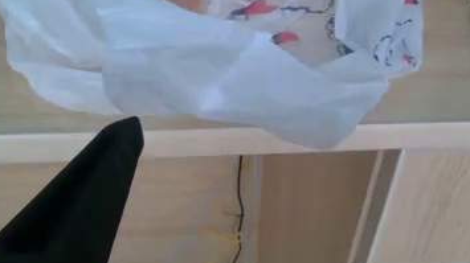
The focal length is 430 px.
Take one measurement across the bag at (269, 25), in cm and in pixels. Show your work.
Real size ≈ 28.8 cm
Opposite edges: (5, 25), (423, 25)
Size in the image = 423 − 5 = 418 px
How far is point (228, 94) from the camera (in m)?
0.173
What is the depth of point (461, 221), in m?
0.318
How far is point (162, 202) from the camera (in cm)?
83.6
